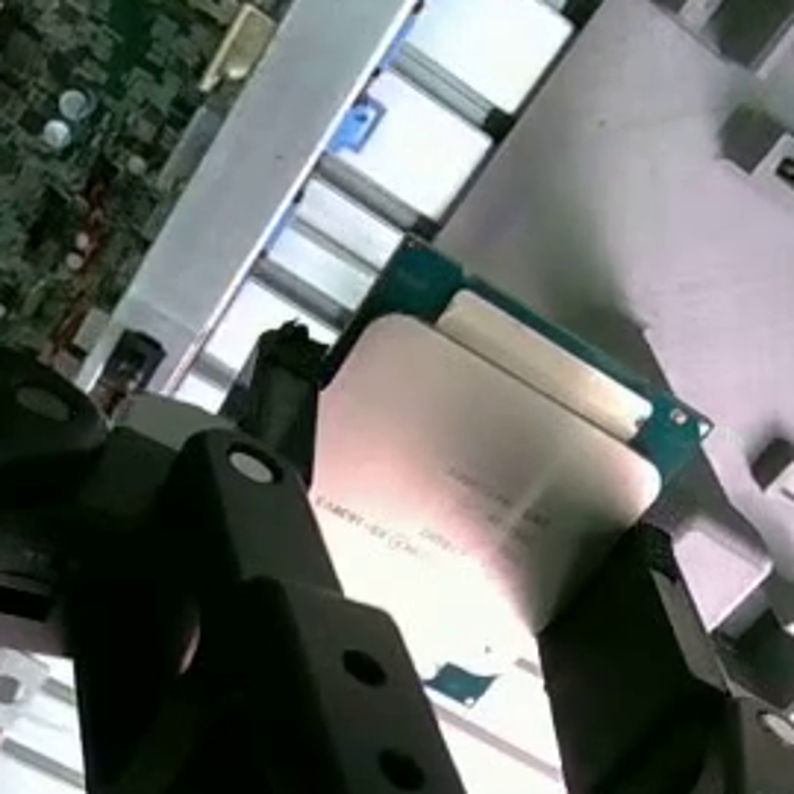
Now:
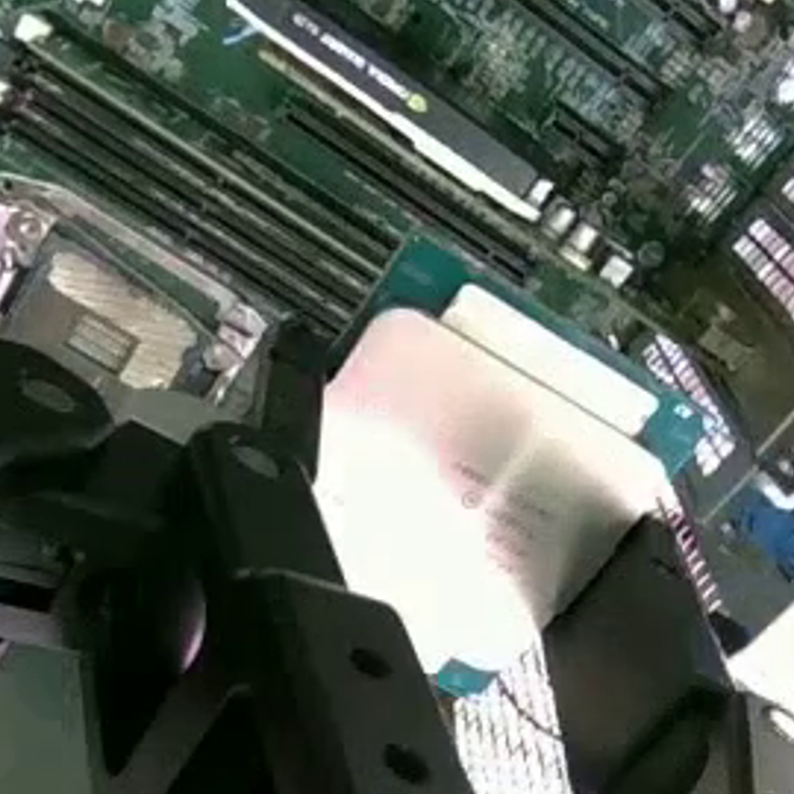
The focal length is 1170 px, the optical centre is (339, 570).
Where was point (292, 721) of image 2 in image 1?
on the gripper
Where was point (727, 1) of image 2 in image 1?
out of view
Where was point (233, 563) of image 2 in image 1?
on the gripper
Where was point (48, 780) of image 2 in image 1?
out of view
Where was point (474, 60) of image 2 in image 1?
out of view
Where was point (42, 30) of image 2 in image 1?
out of view
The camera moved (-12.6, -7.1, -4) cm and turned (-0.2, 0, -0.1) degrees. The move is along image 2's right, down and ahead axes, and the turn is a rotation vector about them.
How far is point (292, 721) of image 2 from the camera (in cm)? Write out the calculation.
Match in image 1: it moves with the camera, so can't triangulate
Depth ≈ 8.2 cm
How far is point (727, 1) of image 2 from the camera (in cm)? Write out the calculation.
Match in image 1: out of view, so can't triangulate
Depth ≈ 30.7 cm
